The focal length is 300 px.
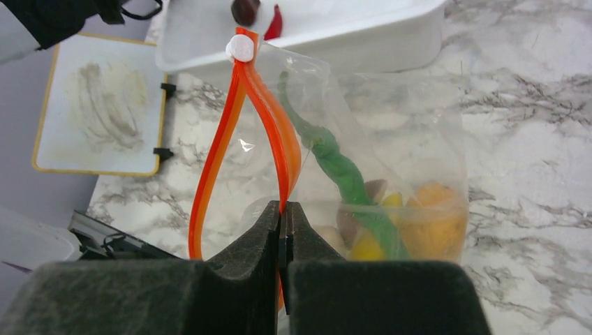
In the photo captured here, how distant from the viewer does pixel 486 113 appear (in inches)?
14.59

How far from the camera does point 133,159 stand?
587 mm

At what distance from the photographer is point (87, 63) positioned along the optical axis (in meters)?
0.606

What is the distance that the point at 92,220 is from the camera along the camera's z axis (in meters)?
0.700

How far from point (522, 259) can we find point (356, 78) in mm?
297

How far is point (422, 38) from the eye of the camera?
1.126 ft

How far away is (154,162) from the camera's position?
597 millimetres

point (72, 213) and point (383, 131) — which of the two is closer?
point (383, 131)

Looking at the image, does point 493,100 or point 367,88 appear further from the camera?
point 367,88

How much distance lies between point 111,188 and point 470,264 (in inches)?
28.60

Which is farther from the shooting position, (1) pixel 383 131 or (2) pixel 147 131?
(2) pixel 147 131

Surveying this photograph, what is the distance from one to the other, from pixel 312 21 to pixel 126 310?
1.863 ft

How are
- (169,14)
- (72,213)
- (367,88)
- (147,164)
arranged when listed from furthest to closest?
(72,213) → (147,164) → (169,14) → (367,88)

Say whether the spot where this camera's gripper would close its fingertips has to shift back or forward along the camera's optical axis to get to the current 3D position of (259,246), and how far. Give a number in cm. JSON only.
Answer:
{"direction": "back", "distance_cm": 6.0}

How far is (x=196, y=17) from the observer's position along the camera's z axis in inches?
21.27

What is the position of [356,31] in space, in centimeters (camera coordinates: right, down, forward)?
(6.1, -14.6, 31.8)

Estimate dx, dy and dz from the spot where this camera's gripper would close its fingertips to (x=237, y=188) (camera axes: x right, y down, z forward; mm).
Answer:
(-99, 15, 374)

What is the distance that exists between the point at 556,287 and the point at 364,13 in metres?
0.441

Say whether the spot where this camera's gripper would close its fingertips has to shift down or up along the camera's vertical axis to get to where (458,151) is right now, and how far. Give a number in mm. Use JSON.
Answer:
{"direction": "up", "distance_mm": 41}

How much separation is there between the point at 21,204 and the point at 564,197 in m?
0.945

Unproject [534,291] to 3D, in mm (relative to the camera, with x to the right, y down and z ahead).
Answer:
(246, 127, 311)

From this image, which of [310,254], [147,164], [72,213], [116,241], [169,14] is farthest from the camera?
[72,213]

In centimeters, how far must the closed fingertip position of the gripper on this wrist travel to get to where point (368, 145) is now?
28.3

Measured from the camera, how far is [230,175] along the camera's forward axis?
538 mm

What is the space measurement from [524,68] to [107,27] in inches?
34.06

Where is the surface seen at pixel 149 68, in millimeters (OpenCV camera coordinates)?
(-320, -218, 643)

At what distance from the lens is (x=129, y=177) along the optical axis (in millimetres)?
671
